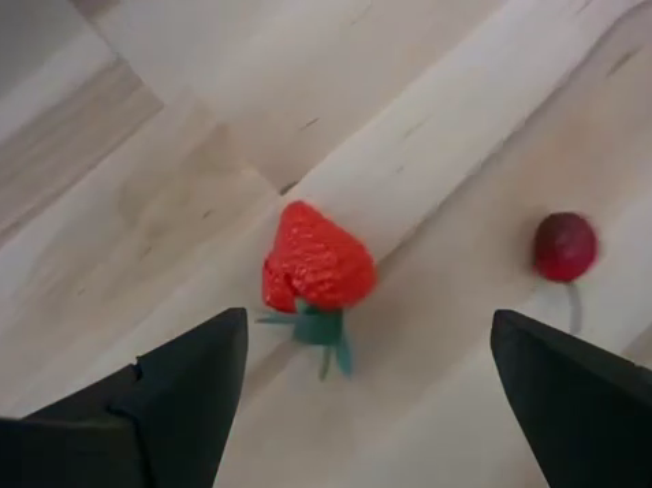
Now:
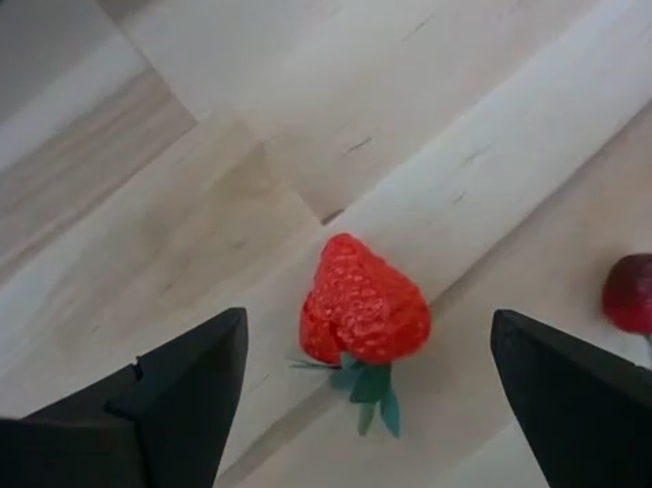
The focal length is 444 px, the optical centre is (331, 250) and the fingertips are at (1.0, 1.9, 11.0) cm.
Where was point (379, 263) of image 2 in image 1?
[329, 223]
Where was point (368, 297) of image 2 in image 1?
[318, 250]
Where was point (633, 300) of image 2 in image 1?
[556, 253]
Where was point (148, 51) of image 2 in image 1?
[118, 44]
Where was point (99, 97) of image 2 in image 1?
[74, 86]
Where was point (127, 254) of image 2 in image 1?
[106, 225]
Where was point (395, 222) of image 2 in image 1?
[345, 190]
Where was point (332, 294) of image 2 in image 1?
[288, 250]
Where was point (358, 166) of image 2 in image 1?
[307, 143]
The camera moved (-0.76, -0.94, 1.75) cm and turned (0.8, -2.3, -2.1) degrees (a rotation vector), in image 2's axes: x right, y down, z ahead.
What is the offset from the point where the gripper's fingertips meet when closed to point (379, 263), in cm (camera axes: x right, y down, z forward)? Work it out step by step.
Match in image 1: (329, 223)
Lens distortion: small
With the camera's turn undone = (329, 223) rotated by (-0.8, 2.3, 2.1) degrees = (348, 229)
Shift in y = 229 - 263 = -34 px
Pixels from centre = 229 - 250 = -21 px
Depth = (focal length * move down - pixels from centre * move ahead) / shift = (444 * (-0.94) - (-21) * 1.75) / (-34) = (-417.36 - (-36.75)) / (-34) = -380.61 / (-34) = 11.2 cm
Right of the camera = (x - centre x) * depth / focal length = (379 - 331) * 11.2 / 444 = 1.2 cm
Down from the camera = (y - centre y) * depth / focal length = (263 - 250) * 11.2 / 444 = 0.3 cm
From the fingertips = (right, down, depth) - fingertips = (1.2, 0.3, 11.2) - (1.0, 1.9, 11.0) = (0.2, -1.6, 0.2) cm
Would closing now pinch that exact spot? maybe
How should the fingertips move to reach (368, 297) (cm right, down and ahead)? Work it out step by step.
Match in image 1: (318, 250)
Lens distortion: small
With the camera's turn undone = (318, 250) rotated by (-0.8, 2.3, 2.1) degrees = (336, 256)
Shift in y = 256 - 297 = -41 px
Pixels from centre = 256 - 250 = 6 px
Depth = (focal length * move down - pixels from centre * move ahead) / shift = (444 * (-0.94) - 6 * 1.75) / (-41) = (-417.36 - 10.5) / (-41) = -427.86 / (-41) = 10.4 cm
Right of the camera = (x - centre x) * depth / focal length = (368 - 331) * 10.4 / 444 = 0.9 cm
Down from the camera = (y - centre y) * depth / focal length = (297 - 250) * 10.4 / 444 = 1.1 cm
From the fingertips = (right, down, depth) - fingertips = (0.9, 1.1, 10.4) - (1.0, 1.9, 11.0) = (-0.1, -0.8, -0.6) cm
Would closing now pinch that exact spot? yes
